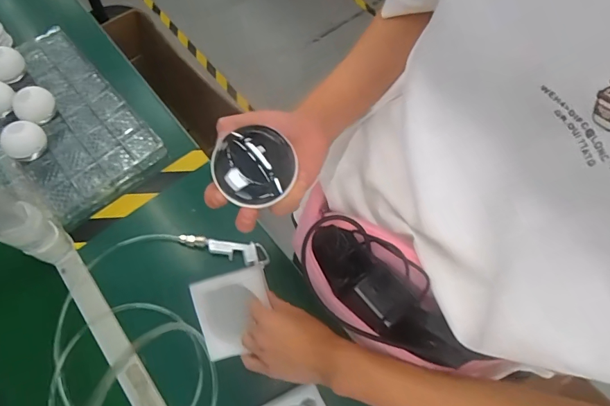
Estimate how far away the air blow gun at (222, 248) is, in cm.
72.9
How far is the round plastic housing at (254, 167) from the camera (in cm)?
36.1
